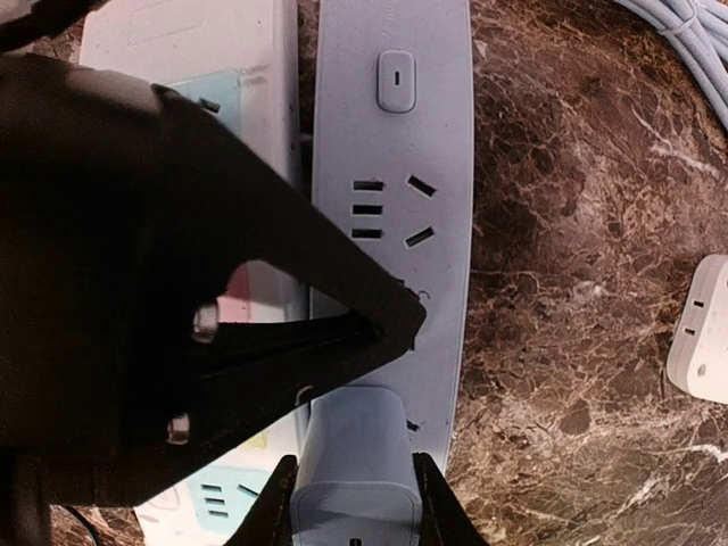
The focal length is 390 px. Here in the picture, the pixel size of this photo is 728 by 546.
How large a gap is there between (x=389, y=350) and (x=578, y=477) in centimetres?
13.1

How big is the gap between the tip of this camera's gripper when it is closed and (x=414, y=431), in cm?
2.6

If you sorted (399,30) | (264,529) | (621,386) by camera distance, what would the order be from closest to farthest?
(264,529) < (399,30) < (621,386)

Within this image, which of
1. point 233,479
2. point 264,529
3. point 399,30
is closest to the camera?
point 264,529

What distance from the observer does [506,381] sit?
5.48 inches

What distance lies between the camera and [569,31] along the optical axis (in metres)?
0.121

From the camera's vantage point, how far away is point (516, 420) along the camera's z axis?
141 millimetres

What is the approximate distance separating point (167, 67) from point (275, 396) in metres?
0.102

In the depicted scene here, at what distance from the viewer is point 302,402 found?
0.256ft

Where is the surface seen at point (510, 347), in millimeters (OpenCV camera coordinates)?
(59, 28, 138)

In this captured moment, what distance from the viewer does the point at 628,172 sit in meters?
0.127

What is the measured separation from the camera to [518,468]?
144 millimetres

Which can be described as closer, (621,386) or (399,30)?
(399,30)

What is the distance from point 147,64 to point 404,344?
11.6 cm

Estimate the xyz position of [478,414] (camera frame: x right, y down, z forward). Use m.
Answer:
(0.049, 0.055, 0.141)

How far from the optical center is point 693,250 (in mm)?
129

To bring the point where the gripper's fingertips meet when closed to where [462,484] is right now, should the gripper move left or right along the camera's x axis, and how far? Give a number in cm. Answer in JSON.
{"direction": "right", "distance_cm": 4.6}

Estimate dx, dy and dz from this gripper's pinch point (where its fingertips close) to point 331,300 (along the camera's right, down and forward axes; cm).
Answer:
(-0.6, -4.4, 1.3)

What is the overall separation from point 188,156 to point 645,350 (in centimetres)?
18.1

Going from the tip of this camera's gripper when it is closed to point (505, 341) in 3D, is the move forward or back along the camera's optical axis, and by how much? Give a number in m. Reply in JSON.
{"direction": "forward", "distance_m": 0.044}

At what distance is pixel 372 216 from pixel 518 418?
4.07 inches

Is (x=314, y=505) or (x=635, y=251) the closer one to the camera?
(x=314, y=505)

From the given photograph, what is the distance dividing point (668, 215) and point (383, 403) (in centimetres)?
14.2

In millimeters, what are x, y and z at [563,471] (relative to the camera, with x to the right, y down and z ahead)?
(95, 89, 143)

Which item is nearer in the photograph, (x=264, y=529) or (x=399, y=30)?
(x=264, y=529)

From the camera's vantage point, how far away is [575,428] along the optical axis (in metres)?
0.140

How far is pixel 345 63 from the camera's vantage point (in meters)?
0.095
